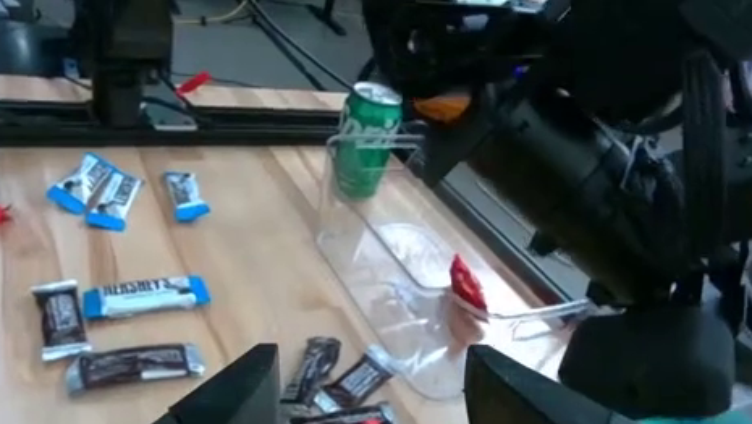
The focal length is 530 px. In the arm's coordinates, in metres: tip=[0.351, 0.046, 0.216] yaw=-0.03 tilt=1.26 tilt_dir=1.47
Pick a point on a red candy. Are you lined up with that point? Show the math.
Red candy: pixel (469, 287)
Going straight down, the gripper lands: below the image
Offset right in the image ≈ 0.160 m
Offset up in the image ≈ 0.319 m
Image right, in the arm's axes = (cos(yaw), sin(yaw)) = (cos(-0.03), sin(-0.03)) = (1.000, -0.030)
Image up, in the arm's axes = (-sin(yaw), cos(yaw)) = (0.030, 1.000)
Move = offset right · image right + offset up · image up = 0.160 · (1.000, -0.030) + 0.319 · (0.030, 1.000) = (0.170, 0.314) m
Target = tip + move = (0.351, 0.046) + (0.170, 0.314) = (0.521, 0.360) m
Length of the move = √(0.170² + 0.314²) = 0.357 m
Lined up (within 0.02 m)? 0.357 ≥ 0.02, so no
